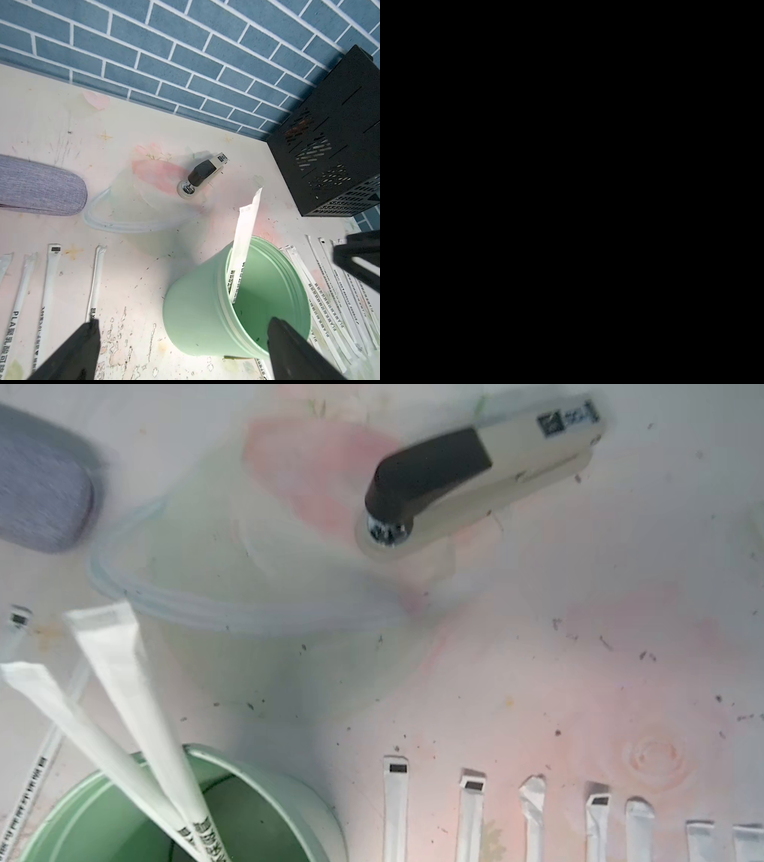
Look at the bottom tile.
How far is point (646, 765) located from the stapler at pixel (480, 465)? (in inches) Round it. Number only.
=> 7
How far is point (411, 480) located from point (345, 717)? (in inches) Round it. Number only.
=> 5
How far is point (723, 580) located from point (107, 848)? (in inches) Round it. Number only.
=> 15
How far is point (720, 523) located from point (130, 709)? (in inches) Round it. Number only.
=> 15
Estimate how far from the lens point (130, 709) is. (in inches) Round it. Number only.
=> 5
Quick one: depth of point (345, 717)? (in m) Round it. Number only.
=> 0.31
